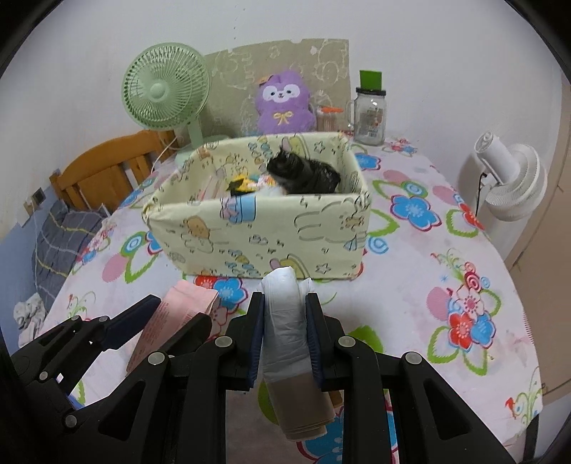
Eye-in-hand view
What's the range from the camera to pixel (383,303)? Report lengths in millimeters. 188 mm, roughly.
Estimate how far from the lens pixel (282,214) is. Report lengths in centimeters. Around 15.5 cm.
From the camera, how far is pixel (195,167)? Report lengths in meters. Around 0.251 m.
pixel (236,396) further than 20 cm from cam no
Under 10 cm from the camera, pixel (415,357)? yes
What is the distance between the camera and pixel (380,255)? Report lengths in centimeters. Estimated at 22.8 cm.
